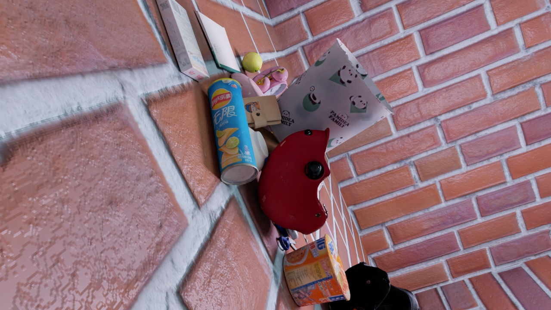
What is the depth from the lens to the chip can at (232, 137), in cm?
76.3
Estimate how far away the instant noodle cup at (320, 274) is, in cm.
89.7
